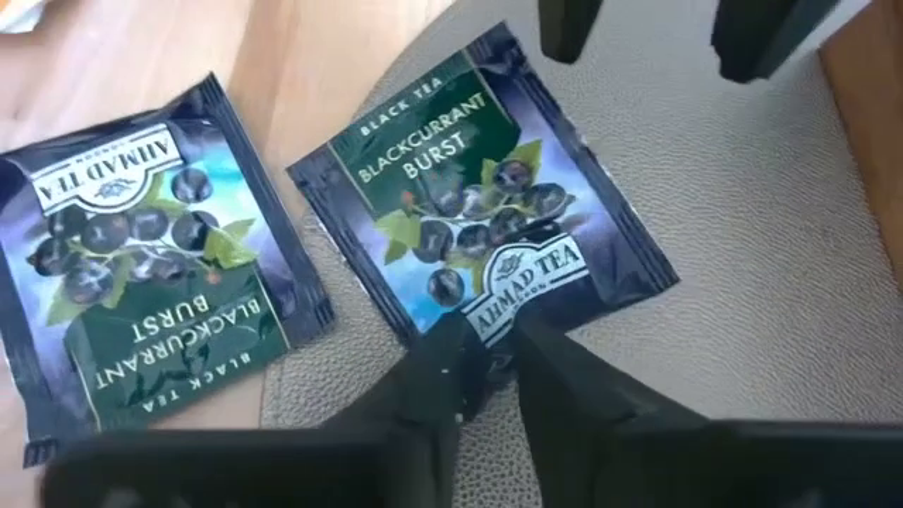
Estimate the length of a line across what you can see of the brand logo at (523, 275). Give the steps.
Real span ~ 3.1 cm
Opposite edges: (467, 318), (572, 239)
Span in the image = sqrt((572 - 467)**2 + (318 - 239)**2) = 131 px
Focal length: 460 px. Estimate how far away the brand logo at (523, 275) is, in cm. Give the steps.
Distance = focal length * real span / span in the image = 460 * 3.1 / 131 = 10.9 cm
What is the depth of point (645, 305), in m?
0.105
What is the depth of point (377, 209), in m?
0.104
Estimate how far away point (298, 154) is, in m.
0.107
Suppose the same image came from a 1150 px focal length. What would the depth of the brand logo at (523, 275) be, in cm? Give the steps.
Distance = focal length * real span / span in the image = 1150 * 3.1 / 131 = 27.2 cm
